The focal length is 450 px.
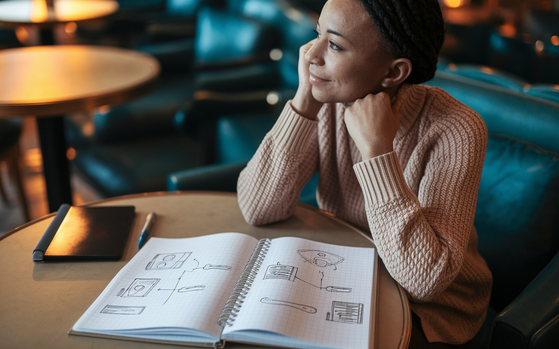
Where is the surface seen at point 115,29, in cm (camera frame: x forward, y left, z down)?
(439, 160, -141)

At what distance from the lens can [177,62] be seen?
9.98ft

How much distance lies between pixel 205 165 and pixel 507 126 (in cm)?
139

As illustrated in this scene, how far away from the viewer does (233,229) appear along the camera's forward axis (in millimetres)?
947

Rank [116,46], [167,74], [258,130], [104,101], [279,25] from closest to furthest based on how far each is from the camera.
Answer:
[104,101] → [258,130] → [279,25] → [167,74] → [116,46]

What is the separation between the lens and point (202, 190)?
4.28 ft

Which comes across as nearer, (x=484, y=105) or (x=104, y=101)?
(x=484, y=105)

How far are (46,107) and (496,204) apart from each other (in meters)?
1.32

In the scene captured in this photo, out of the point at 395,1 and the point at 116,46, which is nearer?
the point at 395,1

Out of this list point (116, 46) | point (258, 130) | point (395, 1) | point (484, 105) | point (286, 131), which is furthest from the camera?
point (116, 46)

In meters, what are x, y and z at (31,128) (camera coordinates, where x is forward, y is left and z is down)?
(3.42, 1.87, -0.35)

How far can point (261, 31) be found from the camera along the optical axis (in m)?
2.47

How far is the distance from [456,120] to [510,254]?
42 cm

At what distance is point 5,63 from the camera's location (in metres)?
1.84

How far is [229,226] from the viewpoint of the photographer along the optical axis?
960mm

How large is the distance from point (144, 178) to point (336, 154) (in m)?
1.17

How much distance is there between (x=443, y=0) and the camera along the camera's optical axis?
13.2 feet

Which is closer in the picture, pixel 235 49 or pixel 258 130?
pixel 258 130

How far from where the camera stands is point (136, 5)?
4621mm

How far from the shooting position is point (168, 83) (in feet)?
9.58

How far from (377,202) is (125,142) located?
183 centimetres

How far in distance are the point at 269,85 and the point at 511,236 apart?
1.64 m

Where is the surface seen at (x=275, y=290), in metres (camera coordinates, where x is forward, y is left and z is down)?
(0.67, 0.01, 0.17)
